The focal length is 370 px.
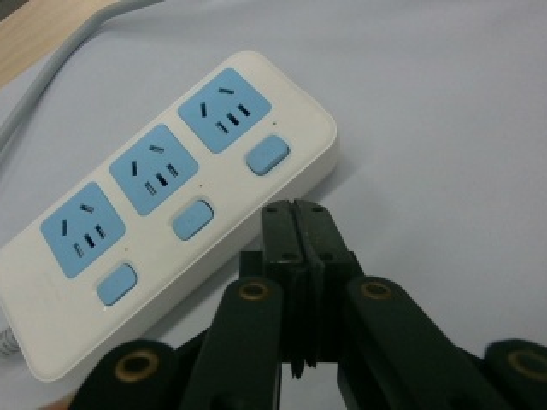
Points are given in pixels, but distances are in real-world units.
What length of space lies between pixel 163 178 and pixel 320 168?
7.0 centimetres

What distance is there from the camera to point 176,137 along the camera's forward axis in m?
0.171

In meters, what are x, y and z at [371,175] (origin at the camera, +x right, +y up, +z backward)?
(0.047, 0.014, -0.179)

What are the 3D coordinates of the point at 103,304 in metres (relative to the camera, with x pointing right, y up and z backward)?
(-0.071, -0.042, -0.152)

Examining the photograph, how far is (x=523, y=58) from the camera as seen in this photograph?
0.183m

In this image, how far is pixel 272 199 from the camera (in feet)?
0.513

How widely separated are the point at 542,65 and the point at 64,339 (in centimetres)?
25.0

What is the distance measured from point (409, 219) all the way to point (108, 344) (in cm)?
14.1

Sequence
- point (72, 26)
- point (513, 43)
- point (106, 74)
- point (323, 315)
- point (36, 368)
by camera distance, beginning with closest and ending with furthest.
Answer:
point (323, 315)
point (36, 368)
point (513, 43)
point (106, 74)
point (72, 26)

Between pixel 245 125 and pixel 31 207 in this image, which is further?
pixel 31 207

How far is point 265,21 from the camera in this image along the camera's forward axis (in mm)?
222

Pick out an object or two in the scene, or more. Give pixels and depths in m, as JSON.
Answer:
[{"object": "blue switch", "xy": [194, 219], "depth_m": 0.156}]

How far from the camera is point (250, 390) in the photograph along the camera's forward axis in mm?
49

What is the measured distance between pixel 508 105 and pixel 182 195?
15.7cm

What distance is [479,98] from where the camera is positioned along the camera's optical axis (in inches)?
7.13

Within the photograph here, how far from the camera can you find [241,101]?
0.170 metres

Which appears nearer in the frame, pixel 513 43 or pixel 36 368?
pixel 36 368

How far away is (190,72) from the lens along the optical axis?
220 mm
